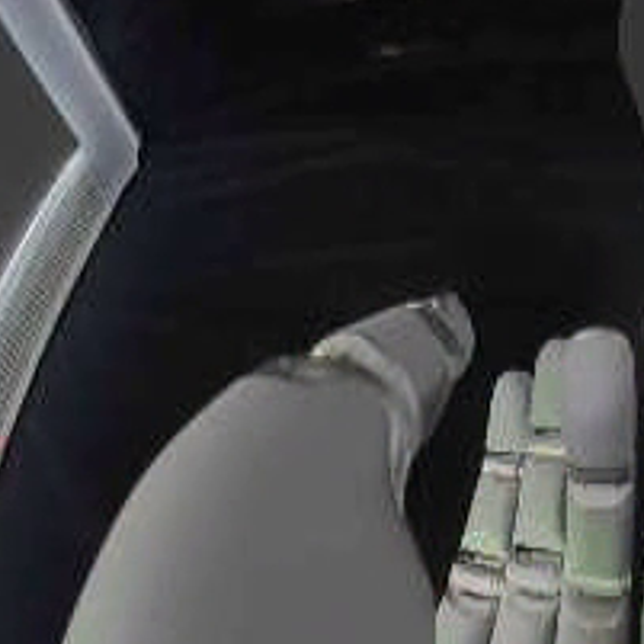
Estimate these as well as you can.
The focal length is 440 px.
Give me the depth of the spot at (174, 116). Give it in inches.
65.3 in.
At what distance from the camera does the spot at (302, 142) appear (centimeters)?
About 126.8 cm from the camera.
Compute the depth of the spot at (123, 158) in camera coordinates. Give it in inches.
Close to 64.2 in.
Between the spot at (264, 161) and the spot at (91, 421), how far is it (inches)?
~30.0 in
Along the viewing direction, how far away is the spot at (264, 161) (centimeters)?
The camera is 130.5 cm from the spot at (264, 161).
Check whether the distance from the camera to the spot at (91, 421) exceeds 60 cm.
Yes.
